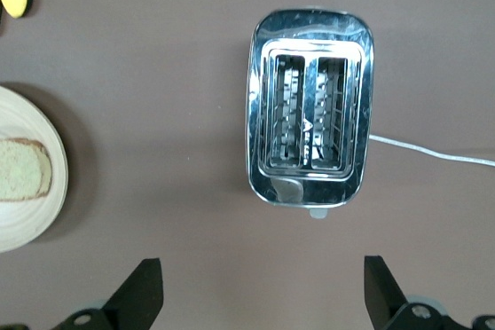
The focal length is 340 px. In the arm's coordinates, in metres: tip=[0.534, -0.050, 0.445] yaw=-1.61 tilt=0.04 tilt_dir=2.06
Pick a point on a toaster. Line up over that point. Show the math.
Toaster: pixel (310, 128)
Spot straight below the gripper: (283, 154)
Gap right in the image ≈ 0.035 m
Gap up in the image ≈ 0.035 m
Image right, in the arm's axes = (cos(yaw), sin(yaw)) = (cos(-1.61), sin(-1.61)) = (-0.039, -0.999)
Image up, in the arm's axes = (-sin(yaw), cos(yaw)) = (0.999, -0.039)
Move = gap right * image right + gap up * image up = 0.035 * (-0.039, -0.999) + 0.035 * (0.999, -0.039) = (0.034, -0.036) m
Target = tip + move = (0.534, -0.050) + (0.034, -0.036) = (0.568, -0.086) m
Distance to move = sqrt(0.034^2 + (-0.036)^2) = 0.050 m
Lined up before the move (within 0.02 m)? 0.050 >= 0.02, so no
